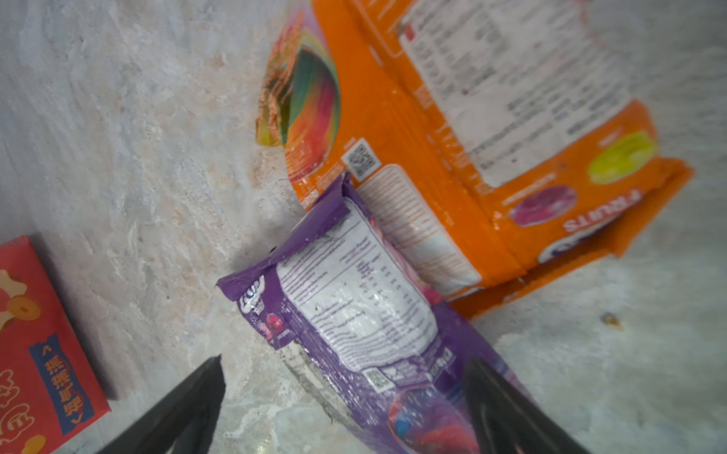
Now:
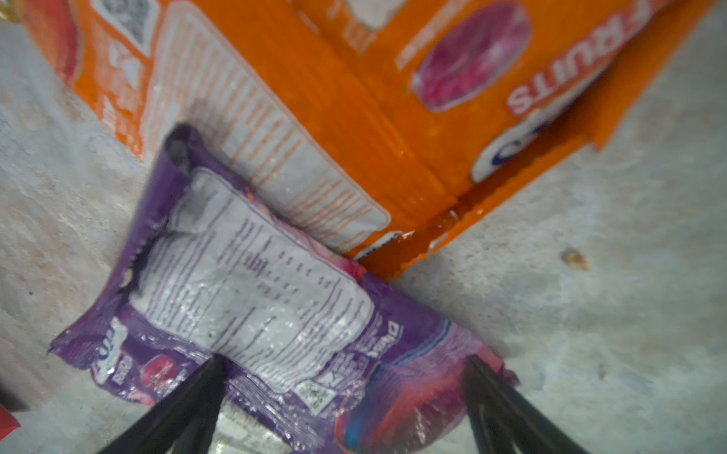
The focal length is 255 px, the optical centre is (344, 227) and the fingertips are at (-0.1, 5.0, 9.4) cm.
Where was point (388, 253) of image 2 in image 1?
[471, 301]
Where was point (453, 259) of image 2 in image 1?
[515, 310]
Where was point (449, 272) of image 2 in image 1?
[511, 320]
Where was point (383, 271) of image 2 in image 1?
[464, 313]
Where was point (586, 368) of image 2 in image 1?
[626, 415]
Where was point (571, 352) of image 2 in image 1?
[613, 399]
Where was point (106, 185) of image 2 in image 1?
[261, 229]
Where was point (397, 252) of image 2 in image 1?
[477, 301]
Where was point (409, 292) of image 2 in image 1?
[479, 331]
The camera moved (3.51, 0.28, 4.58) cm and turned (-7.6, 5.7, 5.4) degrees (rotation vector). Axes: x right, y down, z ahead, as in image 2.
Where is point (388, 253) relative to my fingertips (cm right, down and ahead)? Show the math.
In image 1: (471, 301)
Lens distortion: small
Corrected for the turn = (471, 301) rotated by (7.6, -5.7, -5.4) degrees = (442, 253)
Parallax in x = 442 - 388 = 54 px
Pixels from centre = 442 - 344 = 98 px
Depth = (focal length · move right - pixels from centre · move ahead) / parallax = (255 · 3.51 - 98 · 4.58) / 54 = (895.05 - 448.84) / 54 = 446.21 / 54 = 8.3 cm
Right of the camera = (x - centre x) · depth / focal length = (388 - 344) · 8.3 / 255 = 1.4 cm
Down from the camera = (y - centre y) · depth / focal length = (253 - 227) · 8.3 / 255 = 0.8 cm
From the fingertips = (right, down, depth) - fingertips = (1.4, 0.8, 8.3) - (-0.1, 5.0, 9.4) = (1.5, -4.2, -1.1) cm
Between the fingers? no
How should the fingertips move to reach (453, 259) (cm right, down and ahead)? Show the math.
In image 1: (515, 310)
Lens distortion: small
Corrected for the turn = (515, 310) rotated by (7.6, -5.7, -5.4) degrees = (481, 257)
Parallax in x = 481 - 453 = 28 px
Pixels from centre = 481 - 344 = 137 px
Depth = (focal length · move right - pixels from centre · move ahead) / parallax = (255 · 3.51 - 137 · 4.58) / 28 = (895.05 - 627.46) / 28 = 267.59 / 28 = 9.6 cm
Right of the camera = (x - centre x) · depth / focal length = (453 - 344) · 9.6 / 255 = 4.1 cm
Down from the camera = (y - centre y) · depth / focal length = (259 - 227) · 9.6 / 255 = 1.2 cm
From the fingertips = (right, down, depth) - fingertips = (4.1, 1.2, 9.6) - (-0.1, 5.0, 9.4) = (4.2, -3.8, 0.2) cm
Between the fingers? no
